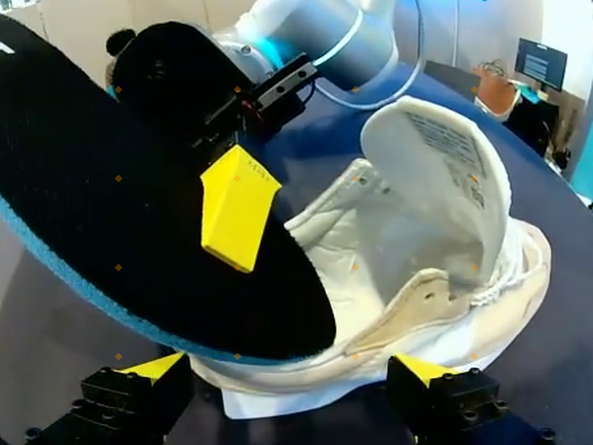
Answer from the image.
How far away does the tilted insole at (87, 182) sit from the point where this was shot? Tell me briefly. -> About 5.3 centimetres from the camera.
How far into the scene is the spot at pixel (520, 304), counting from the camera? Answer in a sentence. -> I'd say 13.3 centimetres.
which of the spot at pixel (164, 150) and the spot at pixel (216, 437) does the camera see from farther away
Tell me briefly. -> Probably the spot at pixel (216, 437).
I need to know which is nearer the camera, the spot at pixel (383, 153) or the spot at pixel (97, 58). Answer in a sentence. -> The spot at pixel (383, 153) is nearer.
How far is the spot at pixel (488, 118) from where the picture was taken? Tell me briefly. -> About 46.6 centimetres.
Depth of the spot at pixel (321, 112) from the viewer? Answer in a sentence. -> It's roughly 49.5 centimetres from the lens.
